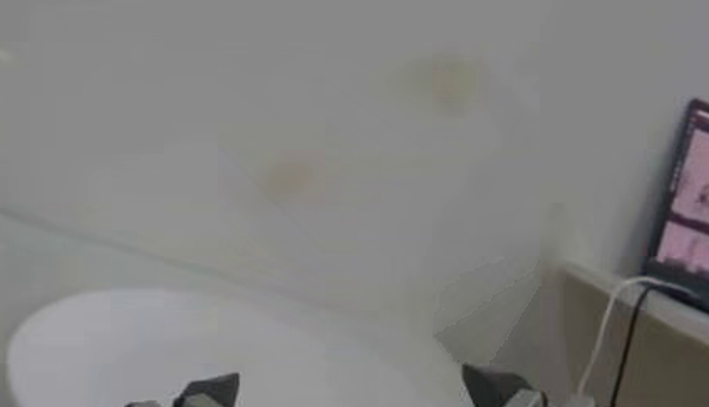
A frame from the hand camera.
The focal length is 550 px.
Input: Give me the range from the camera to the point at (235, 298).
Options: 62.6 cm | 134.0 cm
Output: 62.6 cm
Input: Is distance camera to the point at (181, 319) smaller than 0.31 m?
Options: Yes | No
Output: No
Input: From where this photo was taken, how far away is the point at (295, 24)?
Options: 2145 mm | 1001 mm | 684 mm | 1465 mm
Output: 684 mm
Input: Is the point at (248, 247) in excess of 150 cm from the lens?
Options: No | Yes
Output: No
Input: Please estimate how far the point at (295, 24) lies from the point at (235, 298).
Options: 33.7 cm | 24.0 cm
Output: 33.7 cm
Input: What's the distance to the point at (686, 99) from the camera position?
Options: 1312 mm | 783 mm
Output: 783 mm
